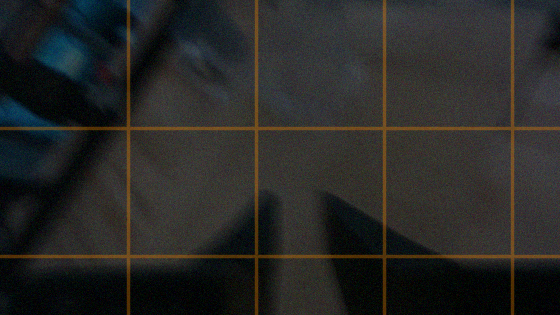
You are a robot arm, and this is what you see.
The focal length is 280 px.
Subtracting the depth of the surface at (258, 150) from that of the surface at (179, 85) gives 0.330 m.
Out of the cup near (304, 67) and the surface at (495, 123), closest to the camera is the surface at (495, 123).
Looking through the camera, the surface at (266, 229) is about 0.074 m away.
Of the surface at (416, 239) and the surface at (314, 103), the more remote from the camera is the surface at (314, 103).
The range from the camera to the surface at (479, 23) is 0.163 m.
